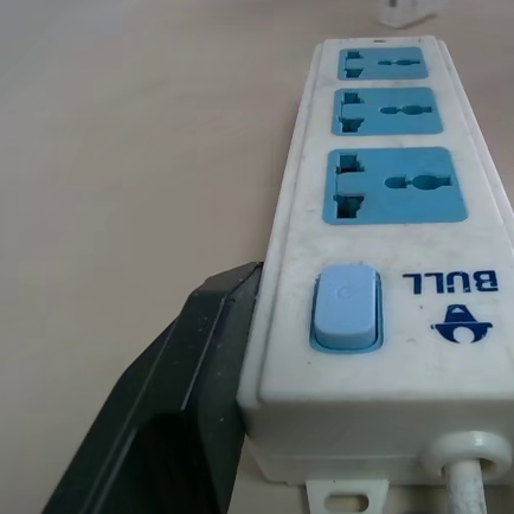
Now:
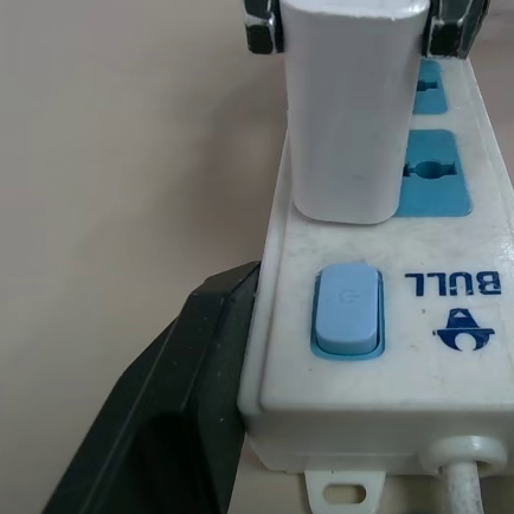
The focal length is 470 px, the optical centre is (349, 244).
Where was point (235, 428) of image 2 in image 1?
on the gripper
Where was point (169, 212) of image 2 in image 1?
[253, 222]
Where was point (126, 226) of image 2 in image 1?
[215, 233]
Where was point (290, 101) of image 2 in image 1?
moved
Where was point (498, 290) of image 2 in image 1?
moved
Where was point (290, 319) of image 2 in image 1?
moved
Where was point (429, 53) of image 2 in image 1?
moved
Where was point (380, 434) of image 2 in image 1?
on the gripper
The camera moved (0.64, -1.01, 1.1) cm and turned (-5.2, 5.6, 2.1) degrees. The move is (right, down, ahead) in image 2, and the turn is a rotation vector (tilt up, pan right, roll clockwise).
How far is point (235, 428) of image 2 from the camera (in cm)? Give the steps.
Same point in image 1: it moves with the camera, so can't triangulate
Depth ≈ 7.7 cm
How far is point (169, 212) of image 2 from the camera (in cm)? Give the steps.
Same point in image 1: (253, 222)
Lens distortion: small
With the camera's turn undone = (253, 222) rotated by (5.2, -5.6, -2.1) degrees = (201, 182)
Parallax in x = 201 - 169 = 32 px
Pixels from centre = 201 - 349 = -148 px
Depth = (focal length · move right - pixels from centre · move ahead) / parallax = (470 · 0.64 - (-148) · 1.1) / 32 = (300.8 - (-162.8)) / 32 = 463.6 / 32 = 14.5 cm
